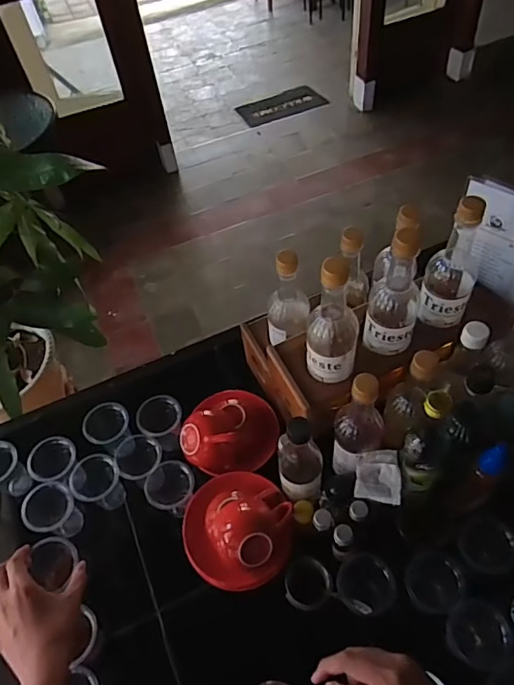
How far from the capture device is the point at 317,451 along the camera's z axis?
687 millimetres

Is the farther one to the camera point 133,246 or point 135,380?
point 133,246

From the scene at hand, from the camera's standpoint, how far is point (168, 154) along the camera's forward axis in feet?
8.560

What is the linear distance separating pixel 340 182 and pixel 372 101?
54.1 cm

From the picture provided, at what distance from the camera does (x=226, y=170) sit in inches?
105.79

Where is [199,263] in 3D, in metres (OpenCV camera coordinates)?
(-0.258, -0.352, 2.219)

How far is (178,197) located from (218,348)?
75.03 inches

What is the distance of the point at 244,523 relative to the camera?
68.8 centimetres

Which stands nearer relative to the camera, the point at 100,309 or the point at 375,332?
the point at 375,332

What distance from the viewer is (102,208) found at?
8.049 feet

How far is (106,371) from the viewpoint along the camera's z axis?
210.6cm

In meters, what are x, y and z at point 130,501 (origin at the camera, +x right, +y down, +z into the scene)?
(-0.207, 0.260, 0.813)

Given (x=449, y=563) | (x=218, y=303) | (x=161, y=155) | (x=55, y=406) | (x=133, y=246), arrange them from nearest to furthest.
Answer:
(x=449, y=563) → (x=55, y=406) → (x=218, y=303) → (x=133, y=246) → (x=161, y=155)

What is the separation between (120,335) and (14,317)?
1206 mm

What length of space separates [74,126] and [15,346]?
1.426 m

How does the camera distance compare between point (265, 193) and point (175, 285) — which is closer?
point (175, 285)

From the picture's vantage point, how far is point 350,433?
664 mm

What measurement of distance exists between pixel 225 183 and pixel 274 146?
349mm

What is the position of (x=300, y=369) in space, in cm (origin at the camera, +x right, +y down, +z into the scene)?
(6.2, 3.8, 70.3)

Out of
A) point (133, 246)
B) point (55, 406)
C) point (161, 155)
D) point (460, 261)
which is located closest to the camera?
point (460, 261)

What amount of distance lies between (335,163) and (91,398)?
193.0cm

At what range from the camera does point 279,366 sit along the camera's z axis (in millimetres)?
707

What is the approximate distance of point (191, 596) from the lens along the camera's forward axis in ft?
2.403
